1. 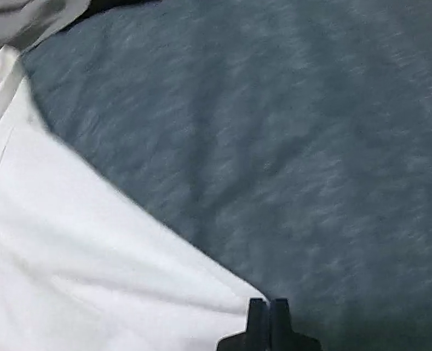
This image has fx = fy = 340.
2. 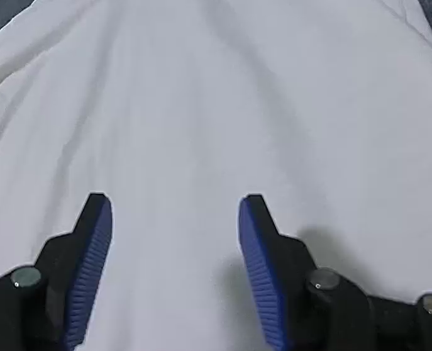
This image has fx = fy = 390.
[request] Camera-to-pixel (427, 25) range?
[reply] about 17.1 centimeters
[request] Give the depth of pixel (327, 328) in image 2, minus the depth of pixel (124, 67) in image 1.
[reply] -20.7 centimeters
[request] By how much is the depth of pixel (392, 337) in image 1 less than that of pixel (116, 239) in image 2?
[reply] 7.0 centimeters
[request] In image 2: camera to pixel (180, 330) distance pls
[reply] about 15.9 centimeters
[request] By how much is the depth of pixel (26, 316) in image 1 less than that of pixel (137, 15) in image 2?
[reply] 15.9 centimeters
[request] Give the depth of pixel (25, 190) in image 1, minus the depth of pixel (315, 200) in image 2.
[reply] 3.9 centimeters
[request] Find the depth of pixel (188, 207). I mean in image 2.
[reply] about 19.1 centimeters
